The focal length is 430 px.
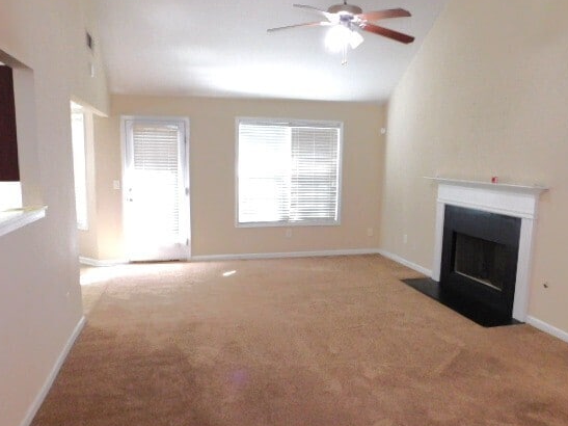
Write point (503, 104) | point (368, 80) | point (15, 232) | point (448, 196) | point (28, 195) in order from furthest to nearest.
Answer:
1. point (368, 80)
2. point (448, 196)
3. point (503, 104)
4. point (28, 195)
5. point (15, 232)

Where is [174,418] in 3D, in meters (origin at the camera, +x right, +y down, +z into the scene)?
(-0.64, 1.20, 2.51)

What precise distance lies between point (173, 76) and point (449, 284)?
14.3 feet

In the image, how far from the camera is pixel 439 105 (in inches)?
209

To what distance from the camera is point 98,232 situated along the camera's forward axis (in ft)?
20.0

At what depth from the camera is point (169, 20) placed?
15.7ft

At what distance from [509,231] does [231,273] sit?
132 inches

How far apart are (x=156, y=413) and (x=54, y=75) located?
2.45 meters

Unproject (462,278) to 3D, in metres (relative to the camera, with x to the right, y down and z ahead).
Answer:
(2.06, 0.76, 4.94)

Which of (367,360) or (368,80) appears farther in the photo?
(368,80)

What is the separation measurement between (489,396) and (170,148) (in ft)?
16.4

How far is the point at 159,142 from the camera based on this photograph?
6.15 meters

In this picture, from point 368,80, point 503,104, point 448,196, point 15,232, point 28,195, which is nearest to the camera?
point 15,232

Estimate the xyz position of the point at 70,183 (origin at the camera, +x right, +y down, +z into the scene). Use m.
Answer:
(-1.75, -0.24, 3.56)

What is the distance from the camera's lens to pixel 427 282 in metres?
5.37

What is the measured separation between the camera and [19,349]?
7.64 ft

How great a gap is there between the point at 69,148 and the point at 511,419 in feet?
12.2

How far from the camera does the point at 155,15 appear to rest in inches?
185

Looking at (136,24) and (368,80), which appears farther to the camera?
(368,80)

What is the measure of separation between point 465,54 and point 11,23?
431cm

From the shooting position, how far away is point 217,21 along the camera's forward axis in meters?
4.85

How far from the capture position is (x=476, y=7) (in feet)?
15.1

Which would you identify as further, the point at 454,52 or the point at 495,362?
the point at 454,52
